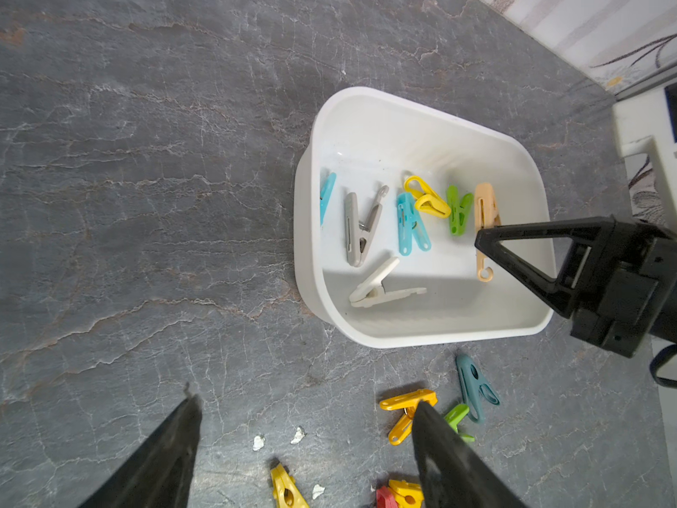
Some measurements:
Answer: to be horizontally centred in the photo, the green clothespin near (461,207) moves left.
Relative to the gripper, the grey clothespin near (360,231) is on the right.
In image terms, to be aligned with the gripper, the yellow clothespin near (430,203) must travel to the left.
